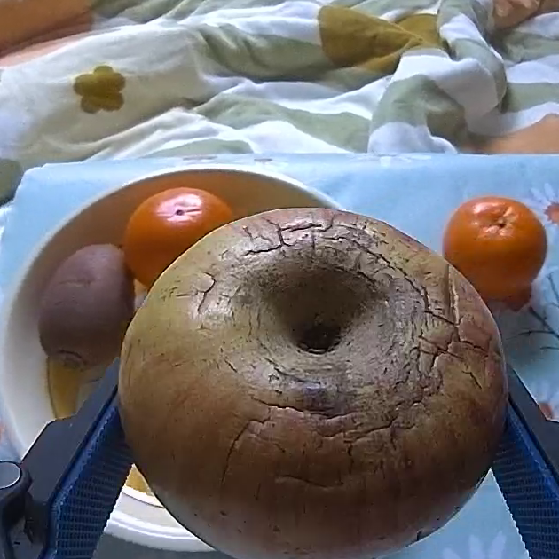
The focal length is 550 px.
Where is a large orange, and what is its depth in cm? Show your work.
Pixel: (172, 221)
Endpoints: (125, 260), (211, 192)
Span in the image = √((211 - 125)² + (260 - 192)²) = 110 px
Actual span ≈ 5.4 cm
Distance = focal length · actual span / span in the image = 550 · 5.4 / 110 = 27.0 cm
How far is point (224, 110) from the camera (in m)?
0.650
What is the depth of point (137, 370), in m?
0.083
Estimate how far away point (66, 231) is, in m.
0.272
